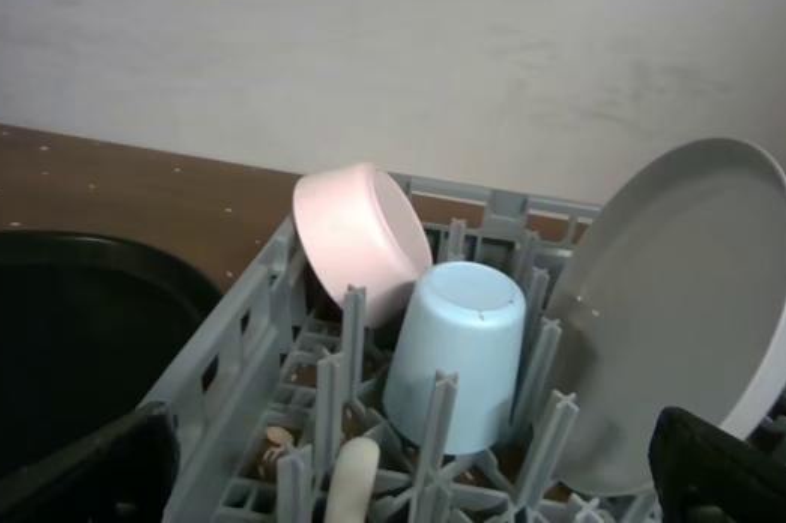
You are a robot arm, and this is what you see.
How far the fingers are from the cup at (460, 337)? Reply in plain English.
The gap is 14 cm.

